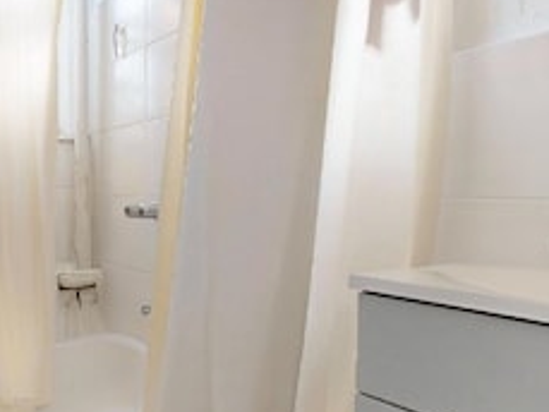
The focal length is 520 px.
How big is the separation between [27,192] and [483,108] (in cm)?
131

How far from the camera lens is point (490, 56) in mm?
962

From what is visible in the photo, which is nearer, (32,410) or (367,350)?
(367,350)

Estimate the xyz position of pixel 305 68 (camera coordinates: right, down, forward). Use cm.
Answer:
(4, -19, 71)

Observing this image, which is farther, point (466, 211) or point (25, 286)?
point (25, 286)

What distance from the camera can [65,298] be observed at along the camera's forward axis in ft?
6.44

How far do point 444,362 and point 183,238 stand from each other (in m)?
0.33

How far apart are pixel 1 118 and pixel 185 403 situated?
1230 millimetres

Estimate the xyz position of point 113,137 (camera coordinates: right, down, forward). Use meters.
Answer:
(-0.65, -0.28, 1.99)

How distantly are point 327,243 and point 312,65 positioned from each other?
254 millimetres

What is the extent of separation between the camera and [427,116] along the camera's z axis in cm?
92

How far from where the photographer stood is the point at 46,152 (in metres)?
1.59

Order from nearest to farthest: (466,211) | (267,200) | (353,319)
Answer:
(267,200) → (353,319) → (466,211)

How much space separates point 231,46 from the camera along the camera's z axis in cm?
65

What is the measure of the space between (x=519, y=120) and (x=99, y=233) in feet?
5.40

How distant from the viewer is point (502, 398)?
20.0 inches

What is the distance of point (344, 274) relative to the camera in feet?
2.65

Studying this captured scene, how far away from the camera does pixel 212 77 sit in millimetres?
641

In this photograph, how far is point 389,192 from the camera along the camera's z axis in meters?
0.87

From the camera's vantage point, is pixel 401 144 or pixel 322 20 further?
pixel 401 144

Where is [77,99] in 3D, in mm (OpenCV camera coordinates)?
(-837, -450, 2065)

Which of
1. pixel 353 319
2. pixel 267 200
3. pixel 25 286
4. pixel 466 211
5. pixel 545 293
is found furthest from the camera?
pixel 25 286

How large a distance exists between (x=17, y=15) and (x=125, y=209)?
72 cm
